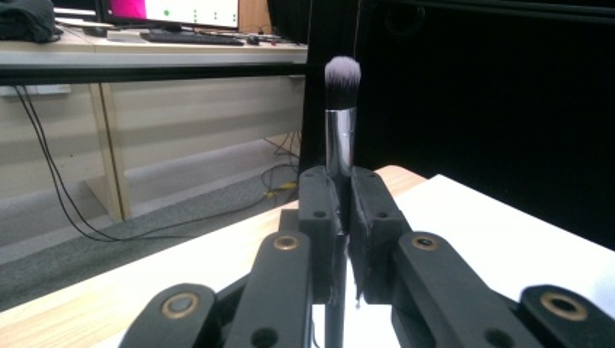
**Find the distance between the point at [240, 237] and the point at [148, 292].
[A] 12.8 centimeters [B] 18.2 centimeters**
A

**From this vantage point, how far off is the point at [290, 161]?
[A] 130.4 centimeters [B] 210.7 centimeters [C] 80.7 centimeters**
B

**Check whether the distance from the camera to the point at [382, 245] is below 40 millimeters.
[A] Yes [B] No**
B

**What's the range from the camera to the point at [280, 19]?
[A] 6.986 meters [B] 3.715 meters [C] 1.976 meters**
C

